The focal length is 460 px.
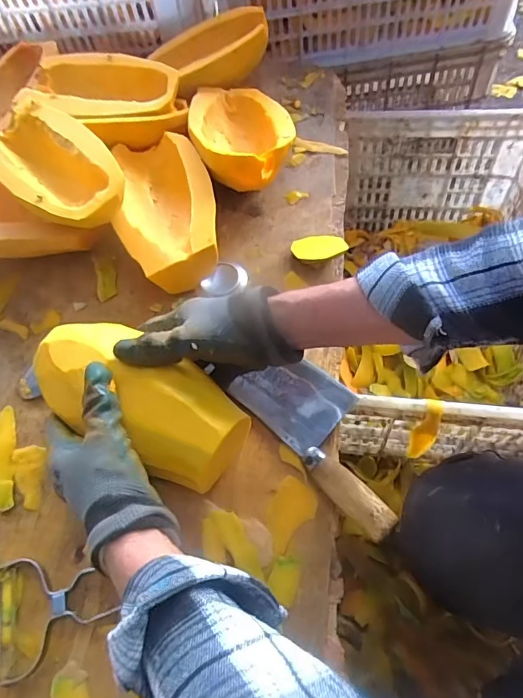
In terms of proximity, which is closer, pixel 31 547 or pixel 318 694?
pixel 318 694

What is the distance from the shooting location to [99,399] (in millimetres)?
350

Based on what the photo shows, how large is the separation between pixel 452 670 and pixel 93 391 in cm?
61.2

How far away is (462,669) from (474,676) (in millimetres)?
15

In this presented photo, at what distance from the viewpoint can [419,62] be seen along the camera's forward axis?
876mm

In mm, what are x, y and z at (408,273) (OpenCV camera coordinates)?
(106, -53, 333)

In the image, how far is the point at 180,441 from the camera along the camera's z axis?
368mm

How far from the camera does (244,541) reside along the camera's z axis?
403mm

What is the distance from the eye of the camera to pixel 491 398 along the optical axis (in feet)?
2.39

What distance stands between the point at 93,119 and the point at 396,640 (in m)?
0.80

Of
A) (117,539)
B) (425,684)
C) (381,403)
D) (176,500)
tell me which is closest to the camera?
(117,539)

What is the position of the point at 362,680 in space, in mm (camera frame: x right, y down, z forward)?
(138, 452, 610)

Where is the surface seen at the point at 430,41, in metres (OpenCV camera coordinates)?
(0.302, -0.547, 0.843)

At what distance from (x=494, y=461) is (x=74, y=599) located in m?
0.36

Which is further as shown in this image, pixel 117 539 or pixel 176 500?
pixel 176 500

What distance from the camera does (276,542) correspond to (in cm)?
40.2

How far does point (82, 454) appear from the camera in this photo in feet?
1.10

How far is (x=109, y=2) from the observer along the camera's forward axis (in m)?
0.76

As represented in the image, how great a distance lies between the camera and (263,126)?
0.67m

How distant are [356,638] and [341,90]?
83.8 centimetres

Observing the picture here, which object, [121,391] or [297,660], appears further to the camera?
[121,391]

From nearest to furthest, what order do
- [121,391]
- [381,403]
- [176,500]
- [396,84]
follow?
[121,391] < [176,500] < [381,403] < [396,84]

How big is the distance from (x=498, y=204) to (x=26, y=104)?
0.79 metres
